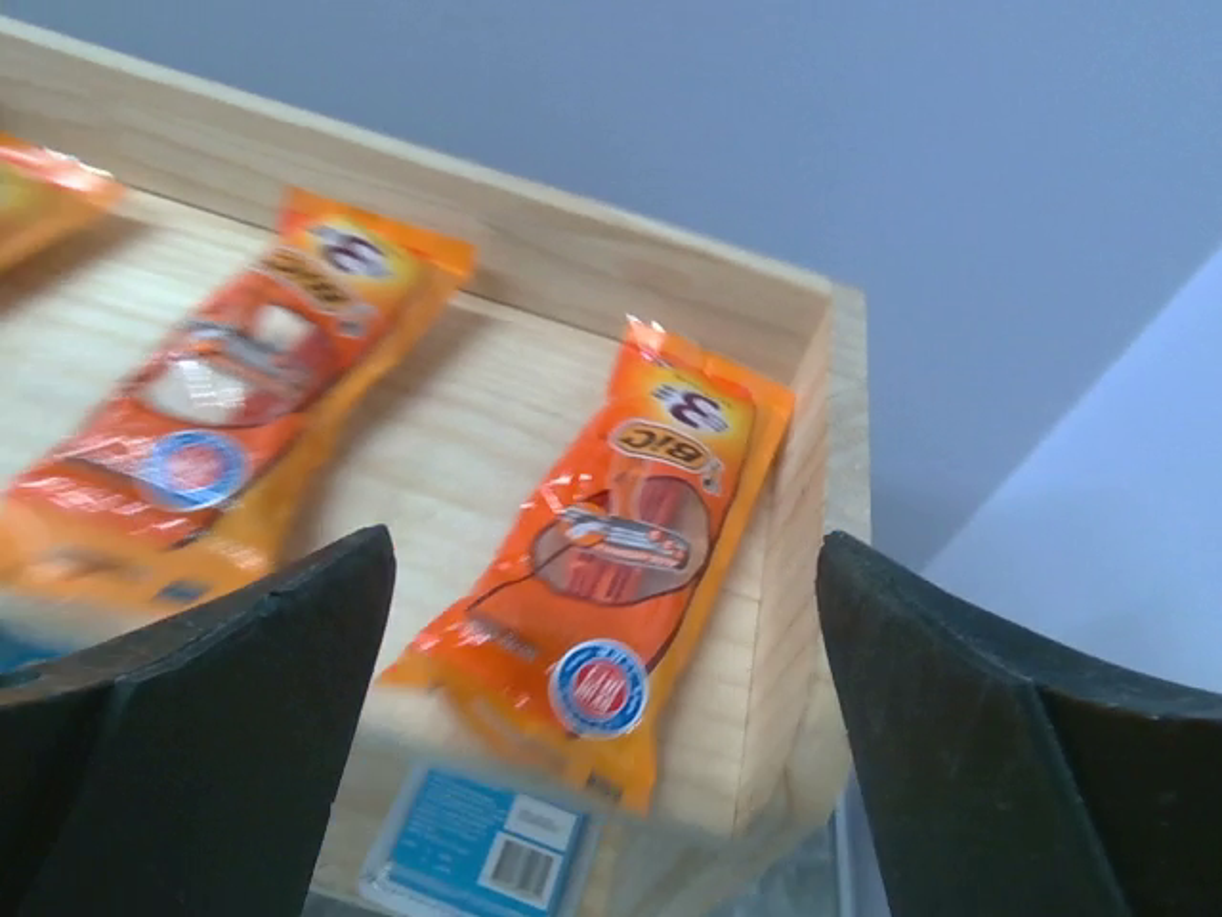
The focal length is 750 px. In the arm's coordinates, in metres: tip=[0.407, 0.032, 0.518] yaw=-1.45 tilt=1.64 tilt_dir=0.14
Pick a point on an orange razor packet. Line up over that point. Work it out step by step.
Orange razor packet: at (562, 658)
Where the gripper would land: (553, 695)
Error right in the image: about 0.001 m
Error up in the image: about 0.010 m
Image right, in the arm's axes = (cos(yaw), sin(yaw)) = (cos(-1.45), sin(-1.45)) = (0.121, -0.993)
Image up, in the arm's axes = (-sin(yaw), cos(yaw)) = (0.993, 0.121)
Move = error right * image right + error up * image up = 0.001 * (0.121, -0.993) + 0.010 * (0.993, 0.121) = (0.010, 0.000) m
Target = tip + move = (0.407, 0.032) + (0.010, 0.000) = (0.417, 0.032) m
Length of the move = sqrt(0.010^2 + 0.000^2) = 0.010 m
Lined up before the move (within 0.02 m)? 0.010 < 0.02, so yes
